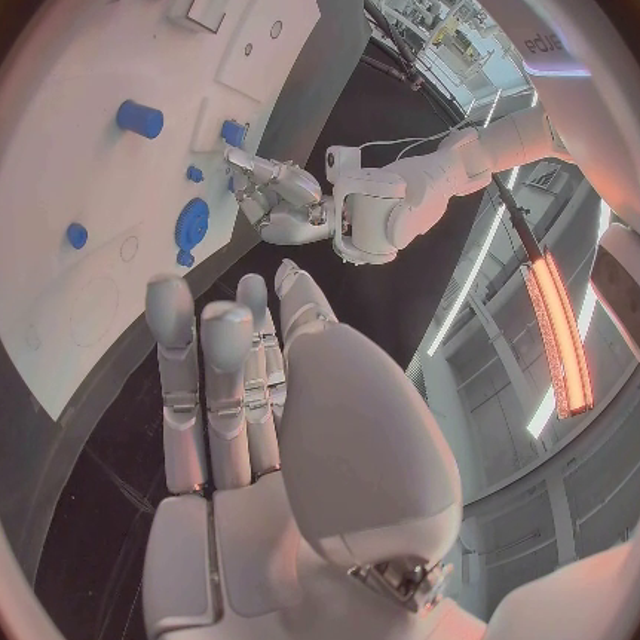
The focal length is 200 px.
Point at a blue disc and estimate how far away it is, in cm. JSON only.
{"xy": [192, 227], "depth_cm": 21.5}
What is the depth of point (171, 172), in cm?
14.7
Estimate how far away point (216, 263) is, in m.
0.386
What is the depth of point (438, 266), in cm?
113.0
